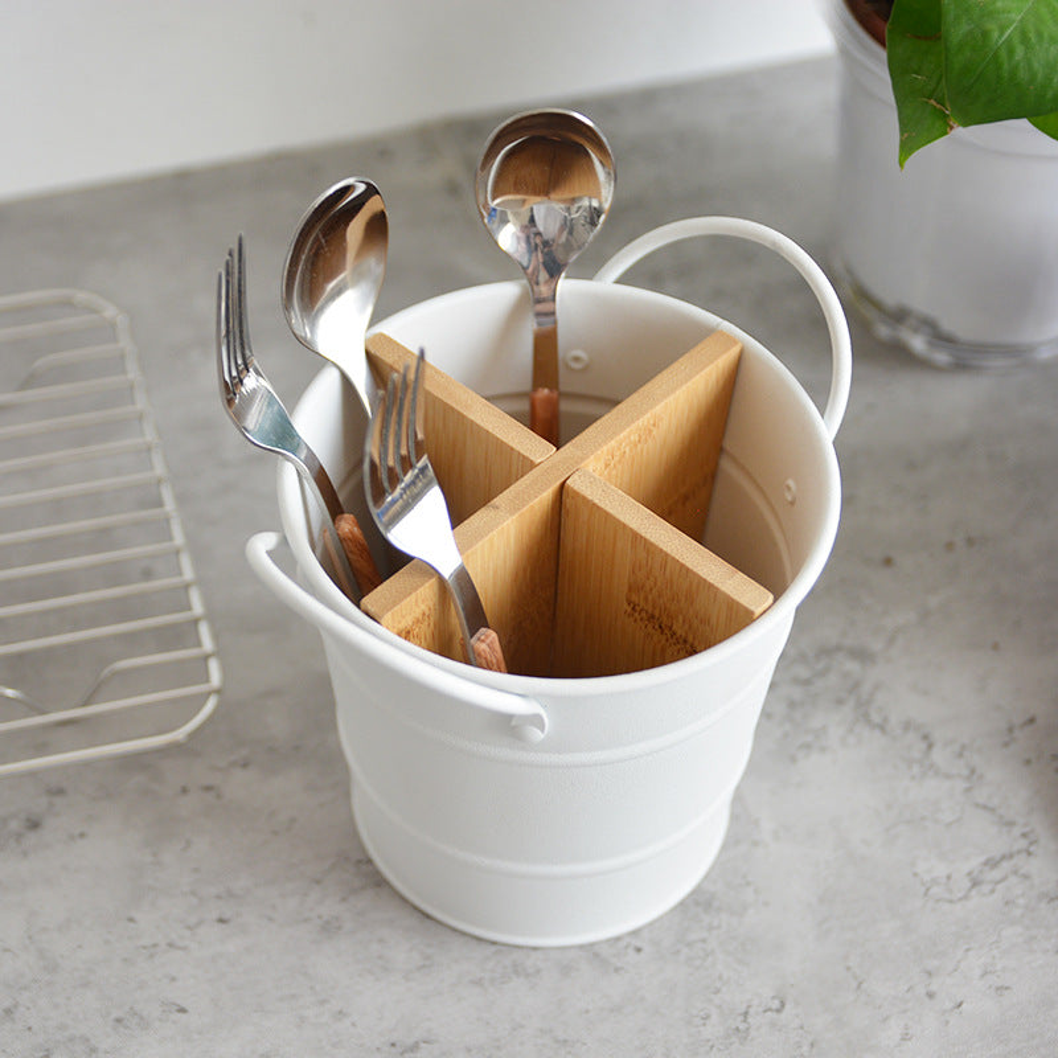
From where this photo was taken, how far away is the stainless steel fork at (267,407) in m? 0.543
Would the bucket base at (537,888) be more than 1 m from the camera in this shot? no
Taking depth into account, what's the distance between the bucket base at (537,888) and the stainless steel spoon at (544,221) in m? 0.197
